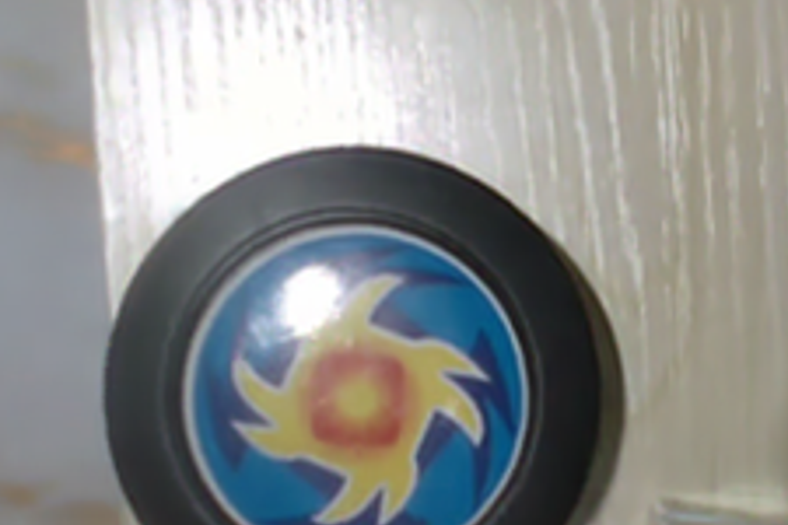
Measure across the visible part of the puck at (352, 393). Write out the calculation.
Real span ≈ 7.3 cm
Edges: (106, 393), (604, 393)
Span in the image = 604 - 106 = 498 px
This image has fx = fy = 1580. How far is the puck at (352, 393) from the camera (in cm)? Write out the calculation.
Distance from the camera = focal length * real span / span in the image = 1580 * 7.3 / 498 = 23.2 cm
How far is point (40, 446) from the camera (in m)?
0.390
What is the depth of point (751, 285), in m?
0.261
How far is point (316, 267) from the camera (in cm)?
23.0
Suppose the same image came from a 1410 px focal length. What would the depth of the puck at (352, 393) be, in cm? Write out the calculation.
Distance from the camera = focal length * real span / span in the image = 1410 * 7.3 / 498 = 20.7 cm
